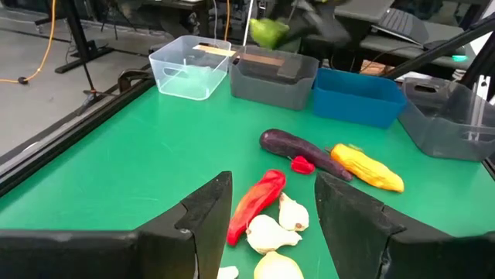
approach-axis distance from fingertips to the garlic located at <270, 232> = 137 mm
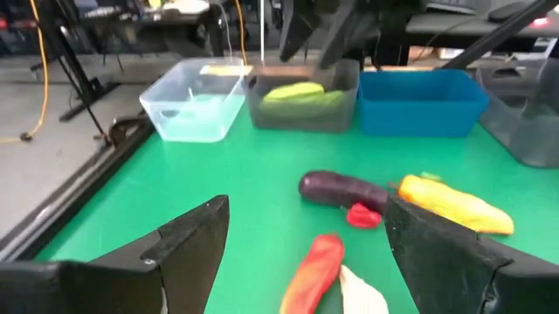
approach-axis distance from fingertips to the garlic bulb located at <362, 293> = 93 mm
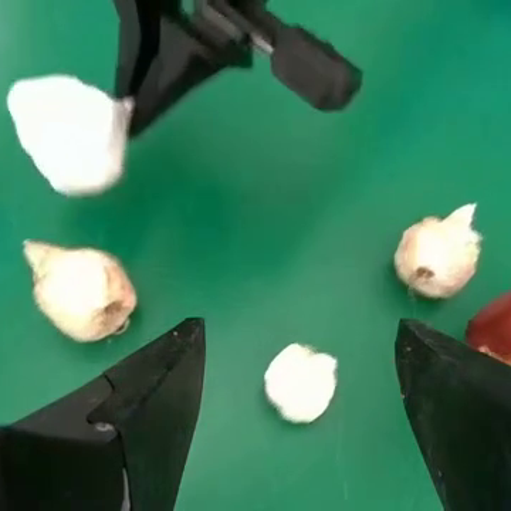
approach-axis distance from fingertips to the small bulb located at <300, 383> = 73 mm
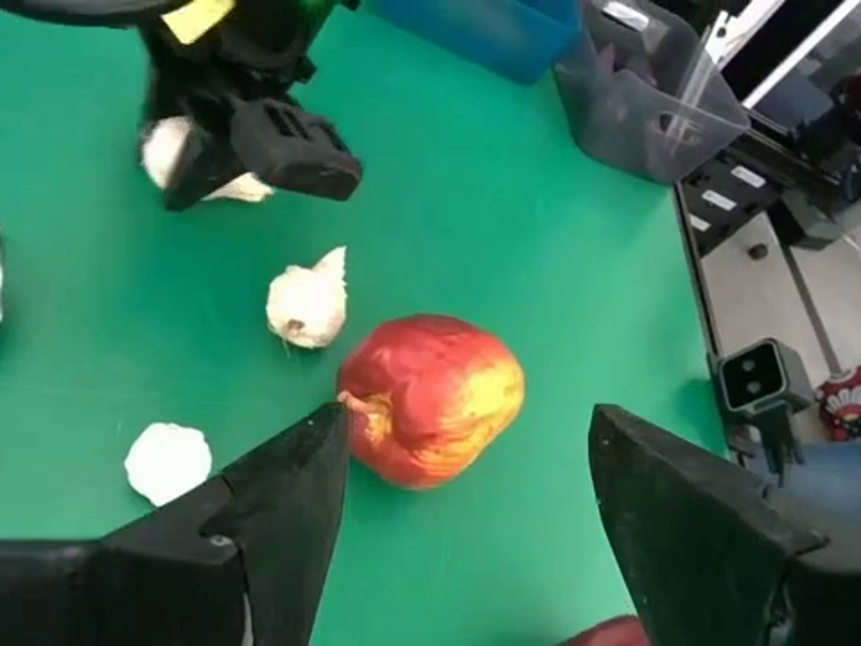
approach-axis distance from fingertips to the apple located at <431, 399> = 111 mm
